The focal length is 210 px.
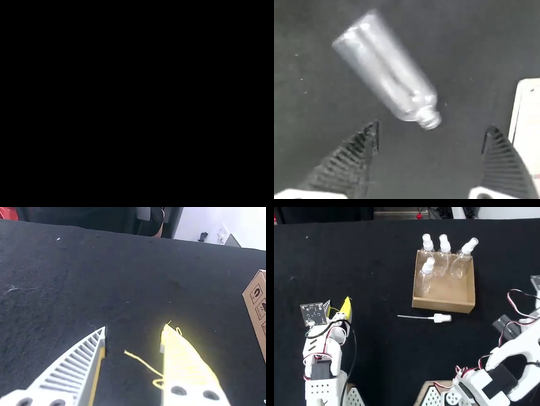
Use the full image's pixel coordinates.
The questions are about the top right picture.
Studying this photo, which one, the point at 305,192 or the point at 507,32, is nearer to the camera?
the point at 305,192

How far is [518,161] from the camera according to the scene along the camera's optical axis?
0.307 ft

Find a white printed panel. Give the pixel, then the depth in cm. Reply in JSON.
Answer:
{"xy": [535, 131], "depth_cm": 24.5}

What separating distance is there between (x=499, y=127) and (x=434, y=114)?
0.263 feet

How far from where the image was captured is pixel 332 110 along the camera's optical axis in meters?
0.20

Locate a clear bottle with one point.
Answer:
[384,69]

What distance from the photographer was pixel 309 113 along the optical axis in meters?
0.20

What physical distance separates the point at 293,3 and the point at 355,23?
0.161 ft

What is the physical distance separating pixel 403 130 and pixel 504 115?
11.0cm

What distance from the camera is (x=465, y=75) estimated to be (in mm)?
213

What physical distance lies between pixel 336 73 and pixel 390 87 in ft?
0.16

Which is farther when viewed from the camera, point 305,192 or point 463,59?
point 463,59

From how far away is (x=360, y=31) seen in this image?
7.19 inches

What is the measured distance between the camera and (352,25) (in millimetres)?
182

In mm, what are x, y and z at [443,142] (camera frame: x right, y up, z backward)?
(40, -47, -234)

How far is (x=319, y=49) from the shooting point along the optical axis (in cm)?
18.4

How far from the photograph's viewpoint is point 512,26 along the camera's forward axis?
20.5cm

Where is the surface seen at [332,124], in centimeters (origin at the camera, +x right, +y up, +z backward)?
(-7.2, -2.4, -20.6)
